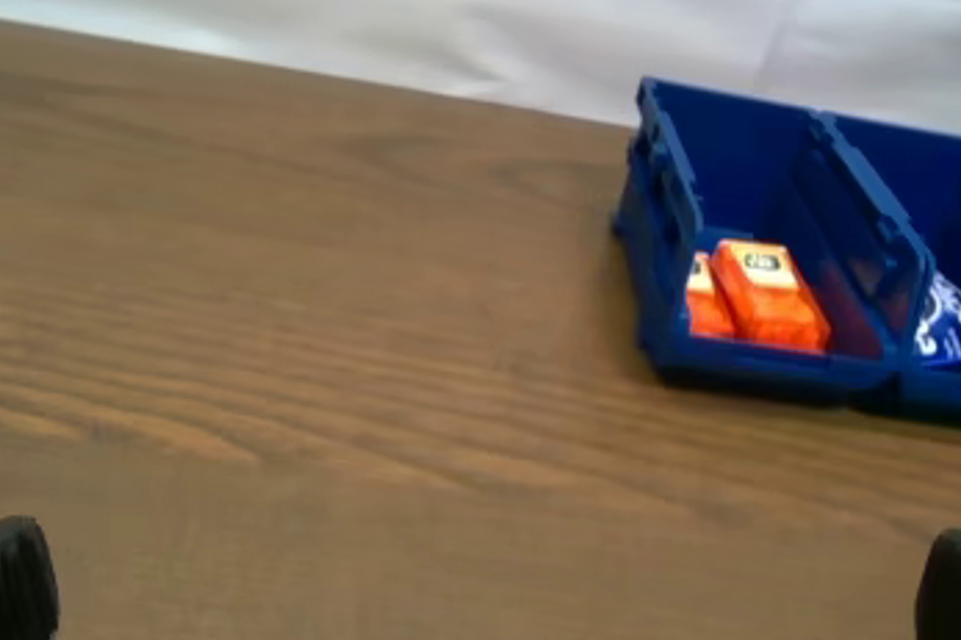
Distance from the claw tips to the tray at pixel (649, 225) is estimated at 33.9 cm.
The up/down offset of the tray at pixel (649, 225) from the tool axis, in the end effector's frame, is 10.3 cm down.
